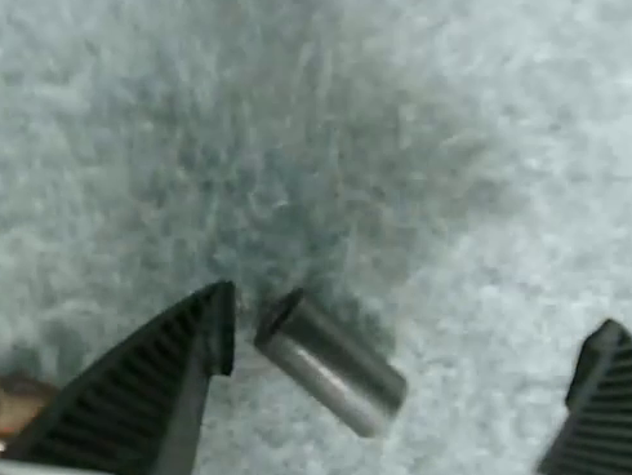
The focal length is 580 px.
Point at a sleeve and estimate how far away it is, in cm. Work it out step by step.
Location: (329, 362)
Endpoints: (268, 307), (395, 415)
Span in the image = sqrt((395 - 268)**2 + (415 - 307)**2) = 167 px
Physical span ~ 3.7 cm
Depth = focal length * physical span / span in the image = 580 * 3.7 / 167 = 12.9 cm
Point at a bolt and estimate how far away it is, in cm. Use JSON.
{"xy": [5, 407], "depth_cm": 11.4}
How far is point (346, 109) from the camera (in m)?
0.15
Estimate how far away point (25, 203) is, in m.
0.13
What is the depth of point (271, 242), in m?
0.14
